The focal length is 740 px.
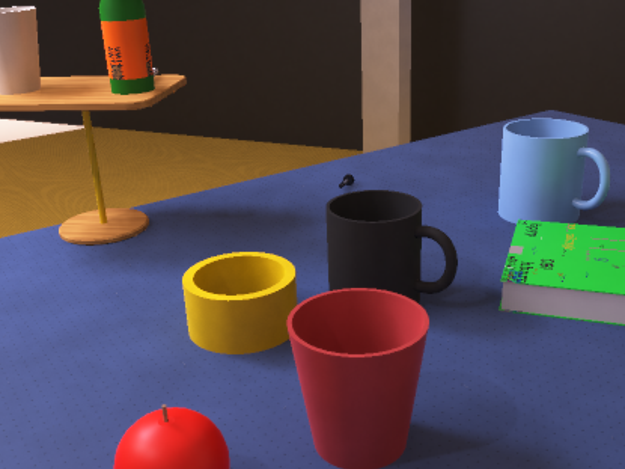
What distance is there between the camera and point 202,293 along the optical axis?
0.581 m

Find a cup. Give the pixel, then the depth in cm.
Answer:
(9, 47), 75.7 cm

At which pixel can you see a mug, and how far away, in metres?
(381, 243), 0.605 metres

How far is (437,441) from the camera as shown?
1.562ft

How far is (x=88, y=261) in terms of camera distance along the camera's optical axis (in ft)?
2.525

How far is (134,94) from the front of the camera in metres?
0.752

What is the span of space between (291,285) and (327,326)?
0.384ft

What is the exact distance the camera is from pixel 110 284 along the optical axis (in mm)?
716

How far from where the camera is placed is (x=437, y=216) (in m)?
0.847

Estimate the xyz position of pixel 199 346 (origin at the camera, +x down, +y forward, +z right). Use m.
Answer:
(0.091, 0.599, -0.092)

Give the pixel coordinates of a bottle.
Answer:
[125, 33]

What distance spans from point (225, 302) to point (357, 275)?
0.386 ft

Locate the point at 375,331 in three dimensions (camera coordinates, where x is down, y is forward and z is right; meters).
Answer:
(0.064, 0.487, 0.041)

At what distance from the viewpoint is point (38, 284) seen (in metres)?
0.723

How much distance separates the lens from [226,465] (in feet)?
1.358

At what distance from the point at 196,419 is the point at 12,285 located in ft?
1.272
